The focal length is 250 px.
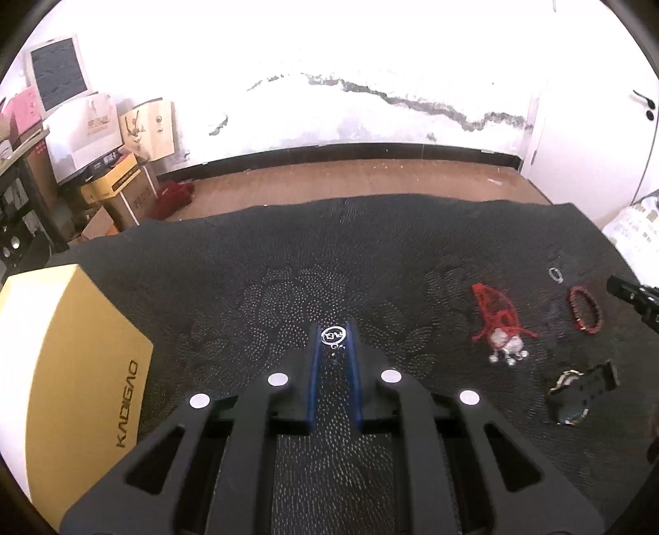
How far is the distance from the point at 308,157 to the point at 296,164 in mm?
82

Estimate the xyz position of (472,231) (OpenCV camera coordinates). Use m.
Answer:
(0.168, -0.042, 0.263)

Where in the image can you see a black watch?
(577, 391)

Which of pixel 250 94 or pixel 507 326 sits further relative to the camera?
pixel 250 94

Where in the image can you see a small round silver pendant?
(334, 333)

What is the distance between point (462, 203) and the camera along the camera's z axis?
0.992 ft

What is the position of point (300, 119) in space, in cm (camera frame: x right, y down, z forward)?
(-16.4, -79.4, 119.4)

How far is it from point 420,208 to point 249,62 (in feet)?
4.108

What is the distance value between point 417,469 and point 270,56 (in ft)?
4.695

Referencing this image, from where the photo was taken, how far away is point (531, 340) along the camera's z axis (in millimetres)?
166

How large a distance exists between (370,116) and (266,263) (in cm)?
129.6

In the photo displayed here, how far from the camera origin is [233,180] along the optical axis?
131.9 cm

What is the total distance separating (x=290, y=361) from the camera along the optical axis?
92 mm

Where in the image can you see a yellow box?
(74, 350)

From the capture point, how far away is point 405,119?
1.212 m

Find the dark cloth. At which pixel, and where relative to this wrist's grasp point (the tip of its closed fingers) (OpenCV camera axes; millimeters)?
(288,255), offset (-41, -46, 117)

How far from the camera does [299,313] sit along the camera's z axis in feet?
0.665

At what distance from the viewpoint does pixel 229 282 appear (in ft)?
0.747

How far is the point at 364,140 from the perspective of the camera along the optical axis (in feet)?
4.294

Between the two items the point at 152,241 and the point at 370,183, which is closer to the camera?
the point at 152,241

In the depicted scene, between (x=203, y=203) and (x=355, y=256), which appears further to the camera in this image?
(x=203, y=203)
